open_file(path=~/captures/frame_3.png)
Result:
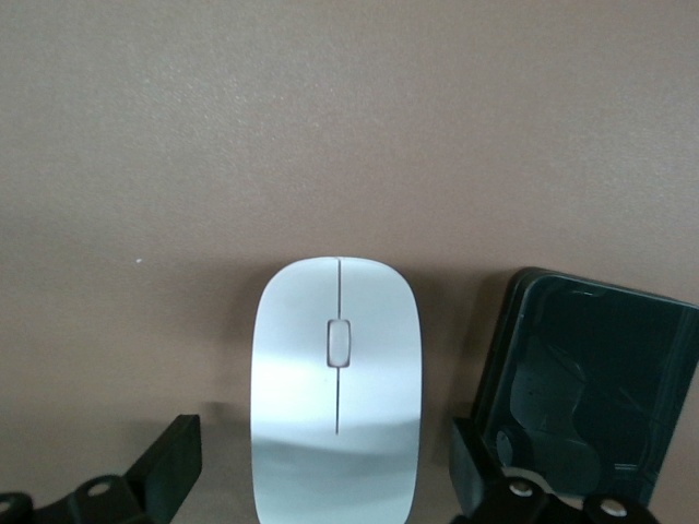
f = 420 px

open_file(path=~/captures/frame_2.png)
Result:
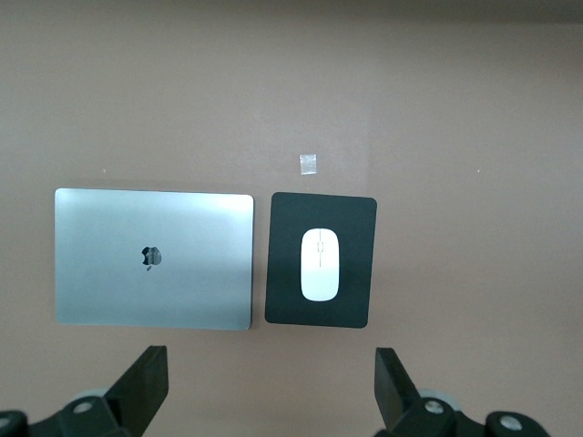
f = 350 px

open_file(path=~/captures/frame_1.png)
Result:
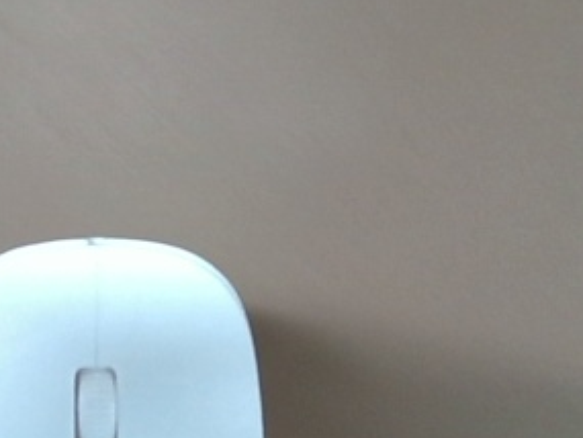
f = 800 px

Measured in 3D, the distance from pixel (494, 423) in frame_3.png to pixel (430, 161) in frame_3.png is 97 mm.
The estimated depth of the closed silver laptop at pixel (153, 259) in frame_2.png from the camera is 533 mm.
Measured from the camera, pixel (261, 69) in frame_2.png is 528 mm away.
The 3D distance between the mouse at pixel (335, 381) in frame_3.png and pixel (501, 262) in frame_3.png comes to 75 mm.
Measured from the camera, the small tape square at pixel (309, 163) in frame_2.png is 537 mm away.
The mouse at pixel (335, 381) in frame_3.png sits 144 mm from the camera.
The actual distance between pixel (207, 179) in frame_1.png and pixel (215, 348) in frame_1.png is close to 105 mm.
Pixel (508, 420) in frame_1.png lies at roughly 258 mm from the camera.
